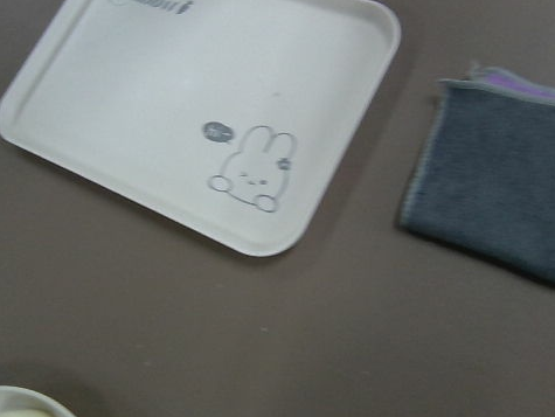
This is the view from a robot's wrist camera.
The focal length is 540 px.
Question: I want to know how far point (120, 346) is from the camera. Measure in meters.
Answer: Looks like 0.398 meters.

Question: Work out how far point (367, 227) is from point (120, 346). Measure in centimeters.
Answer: I get 20.1 centimeters.

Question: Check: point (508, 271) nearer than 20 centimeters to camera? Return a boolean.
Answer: false

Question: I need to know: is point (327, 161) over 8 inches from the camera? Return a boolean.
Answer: true

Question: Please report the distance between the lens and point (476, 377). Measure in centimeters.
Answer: That's 34.1 centimeters.

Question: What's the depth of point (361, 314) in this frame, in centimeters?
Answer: The depth is 36.7 centimeters.

